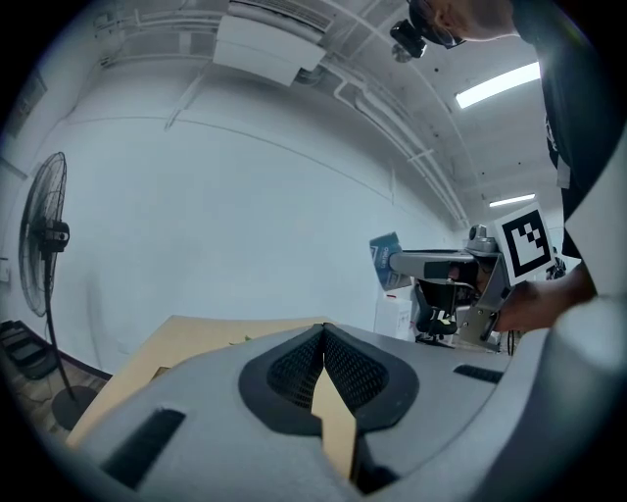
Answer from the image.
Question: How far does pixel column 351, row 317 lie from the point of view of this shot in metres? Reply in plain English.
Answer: The camera is separated from pixel column 351, row 317 by 1.33 m.

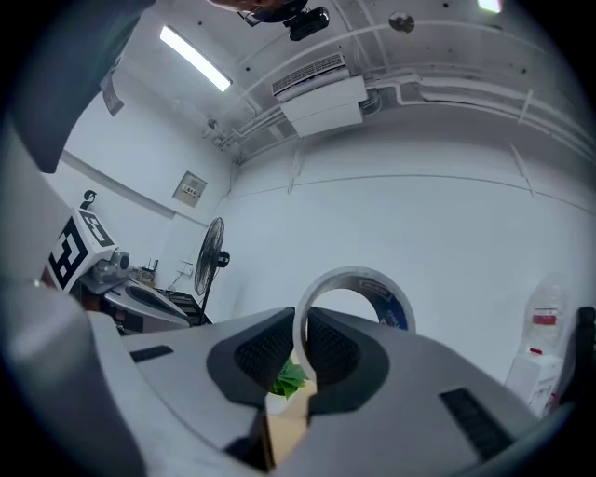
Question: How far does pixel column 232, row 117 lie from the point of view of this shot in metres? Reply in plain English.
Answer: The camera is separated from pixel column 232, row 117 by 1.81 m.

